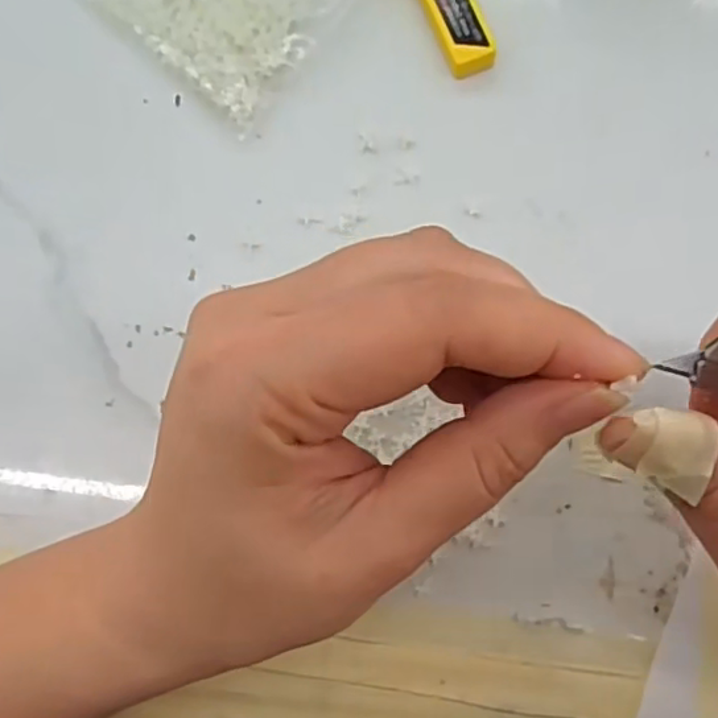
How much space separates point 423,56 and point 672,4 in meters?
0.086

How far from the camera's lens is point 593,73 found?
10.35 inches

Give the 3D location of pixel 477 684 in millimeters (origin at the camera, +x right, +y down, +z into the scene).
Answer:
(36, 98, 214)

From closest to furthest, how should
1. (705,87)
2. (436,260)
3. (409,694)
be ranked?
(436,260) → (409,694) → (705,87)

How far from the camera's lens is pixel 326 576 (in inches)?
5.89

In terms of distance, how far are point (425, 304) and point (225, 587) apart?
69 mm

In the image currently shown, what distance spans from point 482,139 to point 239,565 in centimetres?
17.4

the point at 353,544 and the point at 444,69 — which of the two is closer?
the point at 353,544

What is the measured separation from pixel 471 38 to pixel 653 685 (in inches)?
8.42

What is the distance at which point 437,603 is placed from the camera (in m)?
0.226

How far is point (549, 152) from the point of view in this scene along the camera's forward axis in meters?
0.259

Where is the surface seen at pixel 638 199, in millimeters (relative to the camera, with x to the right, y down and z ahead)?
(92, -51, 252)

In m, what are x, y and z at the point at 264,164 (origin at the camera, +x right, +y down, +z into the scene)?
(-0.031, -0.064, 0.267)

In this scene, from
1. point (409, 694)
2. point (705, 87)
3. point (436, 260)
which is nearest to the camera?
point (436, 260)

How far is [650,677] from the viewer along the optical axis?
214 mm

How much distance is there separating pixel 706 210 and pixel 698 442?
0.433 ft

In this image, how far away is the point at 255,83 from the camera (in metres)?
0.268

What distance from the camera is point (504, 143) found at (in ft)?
0.854

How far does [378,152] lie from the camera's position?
0.863 feet

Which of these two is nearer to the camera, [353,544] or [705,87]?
[353,544]

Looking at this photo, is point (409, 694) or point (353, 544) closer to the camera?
point (353, 544)

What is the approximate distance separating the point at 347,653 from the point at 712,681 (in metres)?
0.109

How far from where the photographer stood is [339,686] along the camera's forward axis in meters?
0.217
